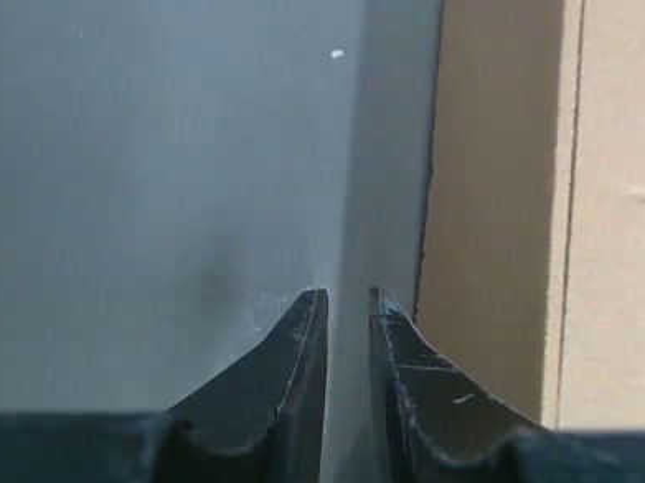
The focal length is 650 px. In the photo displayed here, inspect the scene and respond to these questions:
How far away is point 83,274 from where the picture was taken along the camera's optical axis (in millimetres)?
168

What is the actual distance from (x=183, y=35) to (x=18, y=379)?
3.97 inches

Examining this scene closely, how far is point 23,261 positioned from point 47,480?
0.468ft

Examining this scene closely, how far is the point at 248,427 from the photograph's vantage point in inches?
2.96

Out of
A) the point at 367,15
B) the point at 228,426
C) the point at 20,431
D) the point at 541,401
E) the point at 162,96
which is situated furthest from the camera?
the point at 367,15

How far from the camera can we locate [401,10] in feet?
0.694

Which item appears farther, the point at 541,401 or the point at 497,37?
the point at 497,37

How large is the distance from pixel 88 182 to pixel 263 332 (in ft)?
0.208

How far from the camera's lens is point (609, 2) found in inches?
6.69

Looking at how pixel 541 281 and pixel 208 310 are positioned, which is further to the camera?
pixel 208 310

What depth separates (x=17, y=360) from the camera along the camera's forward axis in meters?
0.161

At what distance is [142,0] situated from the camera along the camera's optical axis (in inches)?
6.95

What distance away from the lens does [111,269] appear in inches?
6.72

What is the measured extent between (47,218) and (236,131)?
56 millimetres

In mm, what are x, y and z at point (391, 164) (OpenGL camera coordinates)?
(22, 25, -207)

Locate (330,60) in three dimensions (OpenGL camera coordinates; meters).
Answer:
(0.003, 0.057, -0.200)

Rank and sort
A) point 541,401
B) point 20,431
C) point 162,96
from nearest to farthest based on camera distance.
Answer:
point 20,431
point 541,401
point 162,96

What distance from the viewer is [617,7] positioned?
0.561 ft

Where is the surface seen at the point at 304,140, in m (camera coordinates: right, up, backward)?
(-0.005, 0.031, -0.195)

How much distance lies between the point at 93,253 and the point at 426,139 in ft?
0.363

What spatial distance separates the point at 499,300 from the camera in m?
0.174

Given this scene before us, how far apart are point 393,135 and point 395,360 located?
120mm

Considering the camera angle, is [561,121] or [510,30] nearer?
[561,121]
